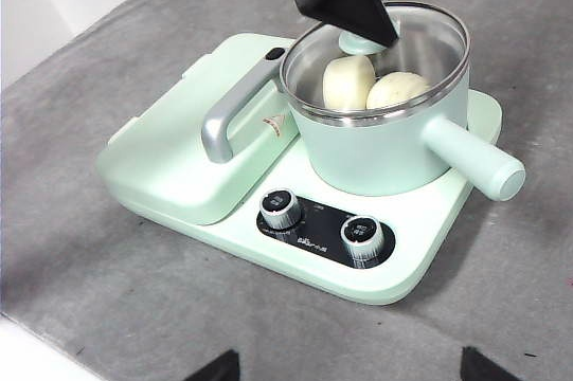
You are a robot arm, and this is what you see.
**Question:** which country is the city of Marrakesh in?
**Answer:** Marrakesh is in Morocco.

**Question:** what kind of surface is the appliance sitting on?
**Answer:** a flat, mottled grey surface

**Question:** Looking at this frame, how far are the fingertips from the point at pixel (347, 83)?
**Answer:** It's 34.8 cm.

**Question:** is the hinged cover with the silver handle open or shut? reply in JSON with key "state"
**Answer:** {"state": "shut"}

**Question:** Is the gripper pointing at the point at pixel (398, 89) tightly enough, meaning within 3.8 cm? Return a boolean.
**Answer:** False

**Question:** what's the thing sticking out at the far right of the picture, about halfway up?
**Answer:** It's the mint green handle of the pot.

